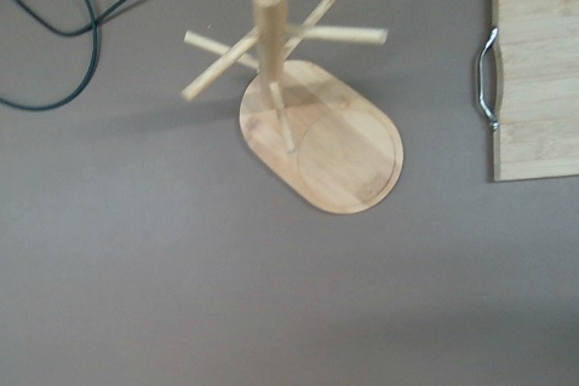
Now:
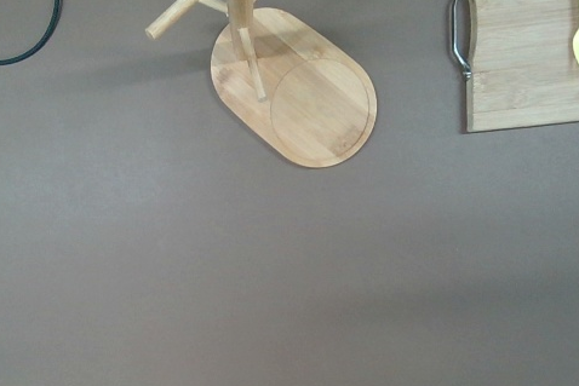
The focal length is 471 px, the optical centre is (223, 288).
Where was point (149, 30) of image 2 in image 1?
[185, 92]
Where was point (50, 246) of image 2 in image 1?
[77, 284]
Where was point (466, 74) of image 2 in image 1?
[493, 125]
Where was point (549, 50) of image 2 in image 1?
[577, 103]
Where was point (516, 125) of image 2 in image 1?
[544, 175]
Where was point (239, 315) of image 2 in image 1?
[262, 357]
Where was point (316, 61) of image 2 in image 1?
[343, 111]
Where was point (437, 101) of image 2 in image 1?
[464, 150]
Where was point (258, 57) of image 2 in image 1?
[287, 107]
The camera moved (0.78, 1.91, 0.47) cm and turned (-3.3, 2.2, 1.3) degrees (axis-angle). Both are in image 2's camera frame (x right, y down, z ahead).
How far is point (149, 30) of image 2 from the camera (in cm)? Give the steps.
Match in image 1: (185, 92)
Lens distortion: small
With the camera's turn undone = (185, 92) rotated by (3.3, -2.2, -1.3) degrees = (161, 60)
Shift in y = 60 − 30 = 30 px
Pixels from centre = 60 − 288 = -228 px
Depth = (focal length × move down − pixels from centre × move ahead) ÷ shift = (471 × 1.91 − (-228) × 0.47) ÷ 30 = (899.61 − (-107.16)) ÷ 30 = 1006.77 ÷ 30 = 33.6 cm
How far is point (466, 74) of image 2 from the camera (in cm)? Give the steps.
Match in image 1: (493, 125)
Lens distortion: small
With the camera's turn undone = (493, 125) rotated by (3.3, -2.2, -1.3) degrees = (471, 92)
Shift in y = 92 − 74 = 18 px
Pixels from centre = 92 − 288 = -196 px
Depth = (focal length × move down − pixels from centre × move ahead) ÷ shift = (471 × 1.91 − (-196) × 0.47) ÷ 18 = (899.61 − (-92.12)) ÷ 18 = 991.73 ÷ 18 = 55.1 cm
